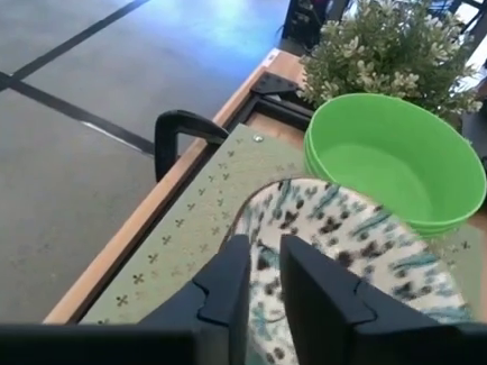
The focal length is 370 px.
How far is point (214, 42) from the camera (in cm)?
199.5
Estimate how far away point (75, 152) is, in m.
1.358
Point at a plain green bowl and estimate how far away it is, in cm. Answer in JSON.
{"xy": [384, 148], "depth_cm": 27.5}
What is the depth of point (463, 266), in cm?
42.1
